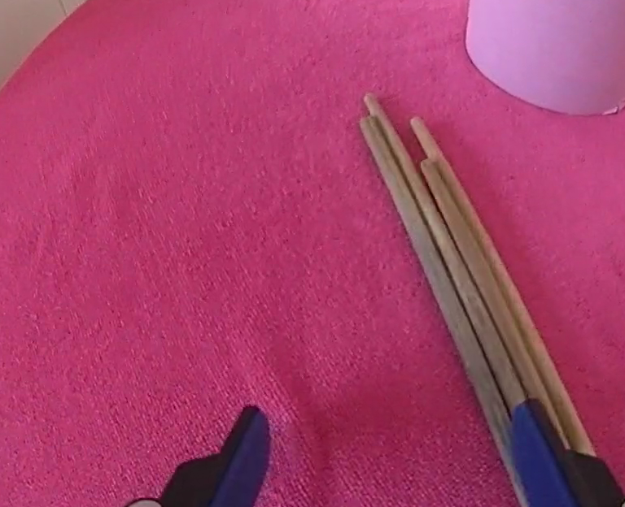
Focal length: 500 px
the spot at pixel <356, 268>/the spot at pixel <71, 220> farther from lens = spot at pixel <71, 220>
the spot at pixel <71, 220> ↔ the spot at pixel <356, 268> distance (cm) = 11.3
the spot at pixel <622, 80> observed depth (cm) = 16.2
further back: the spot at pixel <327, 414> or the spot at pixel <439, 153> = spot at pixel <439, 153>
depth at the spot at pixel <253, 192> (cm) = 17.4
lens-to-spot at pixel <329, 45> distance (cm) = 21.1
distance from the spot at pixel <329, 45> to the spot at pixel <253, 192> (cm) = 8.5
